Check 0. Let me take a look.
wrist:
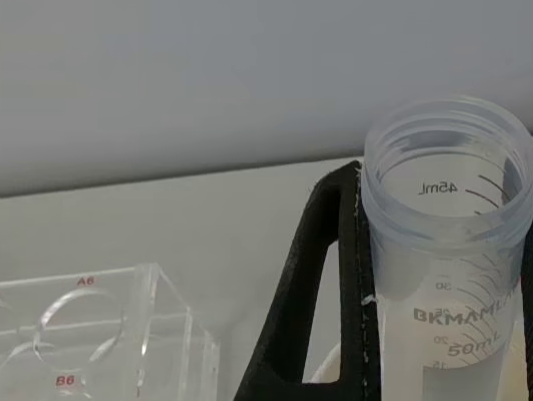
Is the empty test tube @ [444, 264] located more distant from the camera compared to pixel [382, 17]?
Nope
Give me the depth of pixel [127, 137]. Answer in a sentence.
In this image, the depth of pixel [127, 137] is roughly 0.359 meters.
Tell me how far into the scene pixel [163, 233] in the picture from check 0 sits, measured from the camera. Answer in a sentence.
The camera sees pixel [163, 233] in the picture from check 0 at a depth of 0.344 meters.
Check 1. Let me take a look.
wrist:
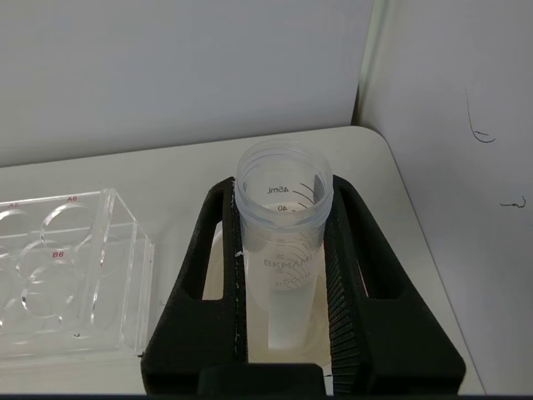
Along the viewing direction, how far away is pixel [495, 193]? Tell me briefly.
Pixel [495, 193] has a depth from the camera of 0.176 meters.
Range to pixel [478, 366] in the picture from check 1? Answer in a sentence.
Looking through the camera, pixel [478, 366] in the picture from check 1 is about 0.208 meters away.
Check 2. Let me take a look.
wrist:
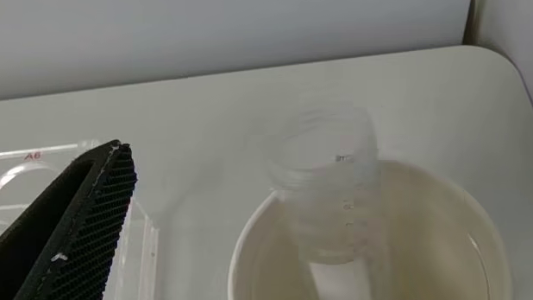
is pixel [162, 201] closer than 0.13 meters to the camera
Nope
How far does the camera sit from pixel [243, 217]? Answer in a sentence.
From the look of it, pixel [243, 217] is 0.274 meters from the camera.
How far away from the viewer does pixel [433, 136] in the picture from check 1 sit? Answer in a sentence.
Looking through the camera, pixel [433, 136] in the picture from check 1 is about 0.228 meters away.
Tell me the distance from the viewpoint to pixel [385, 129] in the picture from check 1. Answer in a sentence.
From where the picture was taken, pixel [385, 129] in the picture from check 1 is about 0.307 meters away.
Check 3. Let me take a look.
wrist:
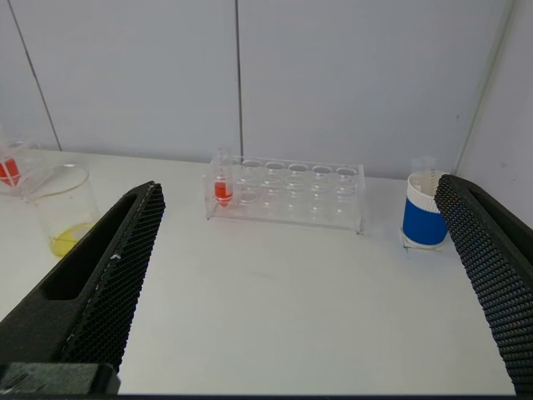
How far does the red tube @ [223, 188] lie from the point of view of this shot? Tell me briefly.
The depth at the red tube @ [223, 188] is 0.546 meters.
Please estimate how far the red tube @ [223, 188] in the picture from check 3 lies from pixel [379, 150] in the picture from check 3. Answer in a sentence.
The red tube @ [223, 188] in the picture from check 3 and pixel [379, 150] in the picture from check 3 sit about 0.305 meters from each other.
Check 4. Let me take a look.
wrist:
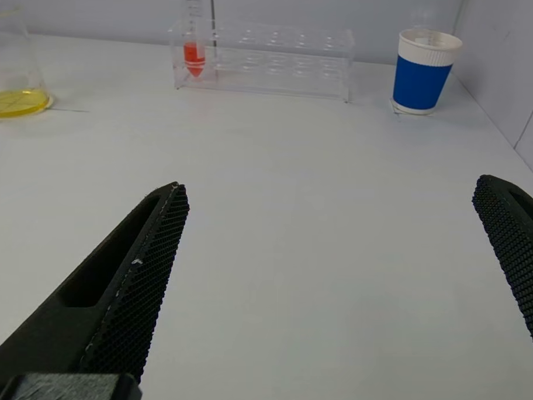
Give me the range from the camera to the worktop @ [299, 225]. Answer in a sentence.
The range from the camera to the worktop @ [299, 225] is 0.318 meters.
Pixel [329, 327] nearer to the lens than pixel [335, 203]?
Yep
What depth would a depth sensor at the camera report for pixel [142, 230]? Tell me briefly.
The depth at pixel [142, 230] is 0.104 meters.
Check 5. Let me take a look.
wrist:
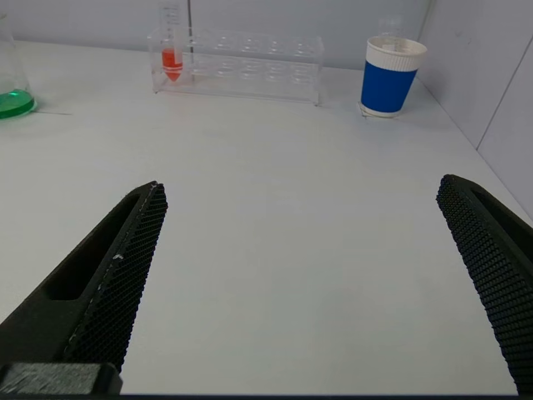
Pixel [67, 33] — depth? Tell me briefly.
Measured from the camera, pixel [67, 33] is 0.657 meters away.
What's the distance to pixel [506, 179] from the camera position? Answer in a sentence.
Relative to the camera, pixel [506, 179] sits at a depth of 0.392 meters.
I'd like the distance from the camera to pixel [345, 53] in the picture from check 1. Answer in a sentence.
Pixel [345, 53] in the picture from check 1 has a depth from the camera of 0.288 meters.
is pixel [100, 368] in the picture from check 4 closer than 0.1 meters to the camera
Yep
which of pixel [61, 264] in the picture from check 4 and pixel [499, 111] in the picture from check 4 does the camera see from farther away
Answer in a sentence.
Looking at pixel [61, 264] in the picture from check 4 and pixel [499, 111] in the picture from check 4, the one further back is pixel [499, 111] in the picture from check 4.
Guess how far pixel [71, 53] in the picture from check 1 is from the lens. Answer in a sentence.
Pixel [71, 53] in the picture from check 1 has a depth from the camera of 0.256 meters.
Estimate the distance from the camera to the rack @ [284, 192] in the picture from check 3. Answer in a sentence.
The photo places the rack @ [284, 192] in the picture from check 3 at a depth of 0.599 meters.
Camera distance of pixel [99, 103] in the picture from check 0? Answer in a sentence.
Pixel [99, 103] in the picture from check 0 appears at a camera distance of 0.340 meters.
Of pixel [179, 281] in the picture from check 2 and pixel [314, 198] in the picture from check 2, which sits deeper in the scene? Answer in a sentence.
From the camera's viewpoint, the farther of pixel [179, 281] in the picture from check 2 and pixel [314, 198] in the picture from check 2 is pixel [179, 281] in the picture from check 2.
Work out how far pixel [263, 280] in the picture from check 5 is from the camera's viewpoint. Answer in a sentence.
The photo places pixel [263, 280] in the picture from check 5 at a depth of 0.267 meters.
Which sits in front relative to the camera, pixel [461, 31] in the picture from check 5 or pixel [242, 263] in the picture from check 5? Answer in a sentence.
Weighing pixel [461, 31] in the picture from check 5 against pixel [242, 263] in the picture from check 5 for camera distance, the nearer is pixel [242, 263] in the picture from check 5.
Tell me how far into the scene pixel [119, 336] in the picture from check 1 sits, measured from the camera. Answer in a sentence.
Along the camera's viewing axis, pixel [119, 336] in the picture from check 1 is 0.227 meters out.
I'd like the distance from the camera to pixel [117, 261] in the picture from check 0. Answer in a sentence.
Looking through the camera, pixel [117, 261] in the picture from check 0 is about 0.339 meters away.
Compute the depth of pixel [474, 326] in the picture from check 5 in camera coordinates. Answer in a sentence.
Measured from the camera, pixel [474, 326] in the picture from check 5 is 0.246 meters away.
